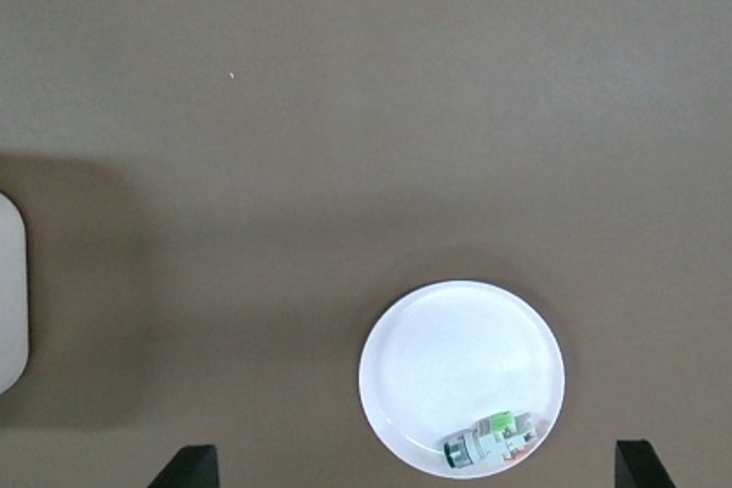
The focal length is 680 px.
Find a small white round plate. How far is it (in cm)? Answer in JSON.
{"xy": [460, 351], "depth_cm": 61.3}
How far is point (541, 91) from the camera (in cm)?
59.0
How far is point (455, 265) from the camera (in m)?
0.608
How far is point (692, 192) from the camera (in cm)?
59.6
